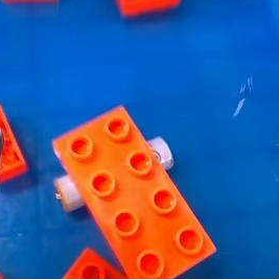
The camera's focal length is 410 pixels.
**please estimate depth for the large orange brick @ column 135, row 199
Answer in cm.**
15 centimeters

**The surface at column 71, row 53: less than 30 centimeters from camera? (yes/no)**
yes

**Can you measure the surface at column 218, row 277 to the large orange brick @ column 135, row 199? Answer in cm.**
4 centimeters

